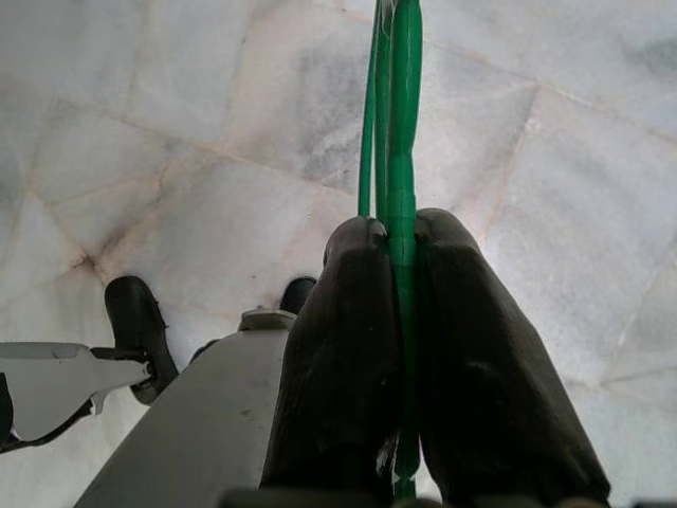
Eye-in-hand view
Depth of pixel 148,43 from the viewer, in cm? 60cm.
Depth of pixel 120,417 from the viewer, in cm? 61cm.
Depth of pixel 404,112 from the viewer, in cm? 8cm.
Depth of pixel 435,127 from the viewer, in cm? 60cm.
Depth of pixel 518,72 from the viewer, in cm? 61cm.
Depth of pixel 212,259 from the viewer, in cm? 61cm.
